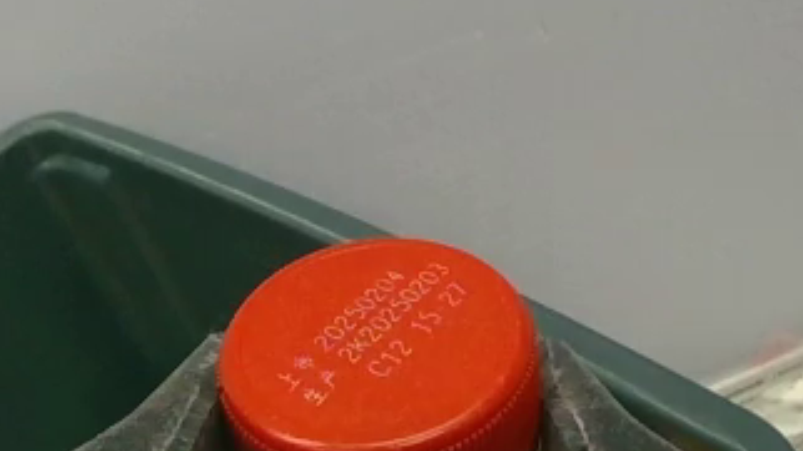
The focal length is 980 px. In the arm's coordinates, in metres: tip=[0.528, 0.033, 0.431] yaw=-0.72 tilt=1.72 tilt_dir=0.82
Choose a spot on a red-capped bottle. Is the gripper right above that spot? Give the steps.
Red-capped bottle: pixel (380, 355)
Spot straight below the gripper: (403, 364)
Offset right in the picture: about 0.004 m
Offset up in the picture: about -0.019 m
Picture right, in the arm's axes = (cos(yaw), sin(yaw)) = (cos(-0.72), sin(-0.72)) = (0.752, -0.659)
Picture up, in the arm's axes = (-sin(yaw), cos(yaw)) = (0.659, 0.752)
Move = offset right * picture right + offset up * picture up = 0.004 * (0.752, -0.659) + (-0.019) * (0.659, 0.752) = (-0.010, -0.017) m
Target = tip + move = (0.528, 0.033) + (-0.010, -0.017) = (0.518, 0.016) m
Length of the move = sqrt((-0.010)^2 + (-0.017)^2) = 0.01972 m
Lined up (within 0.02 m)? 0.01972 < 0.02, so yes
